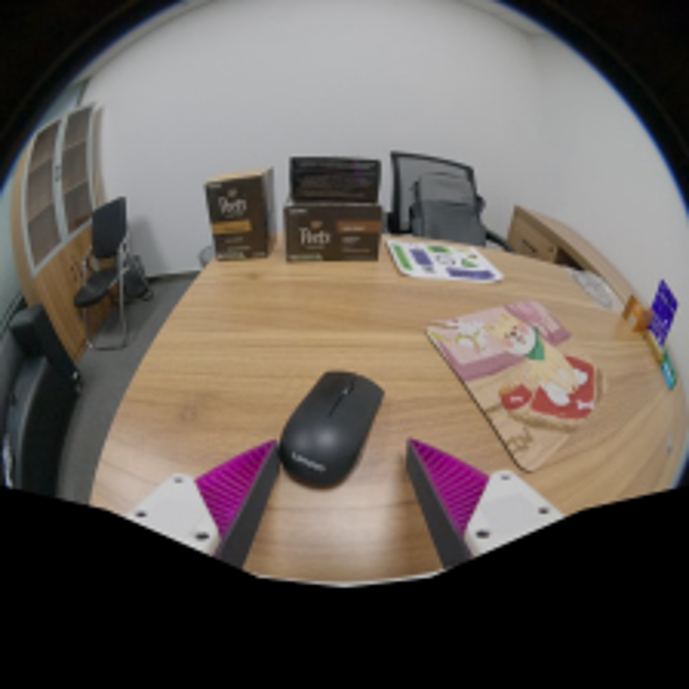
If I'm looking through this camera, how far away is the black mouse at 324,438? Answer in centimeters. Answer in JSON.
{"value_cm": 17.5}
need width of the black mouse at 324,438
Answer in centimeters. Answer in JSON.
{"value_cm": 5.4}
